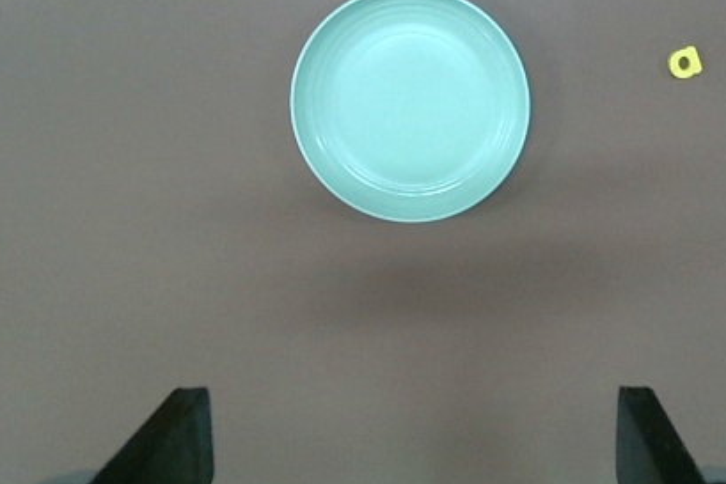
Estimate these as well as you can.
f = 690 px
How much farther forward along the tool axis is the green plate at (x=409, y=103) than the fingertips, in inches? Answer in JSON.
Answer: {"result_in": 17.0}
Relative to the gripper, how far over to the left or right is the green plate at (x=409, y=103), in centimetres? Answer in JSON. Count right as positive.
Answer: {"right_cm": -3.4}
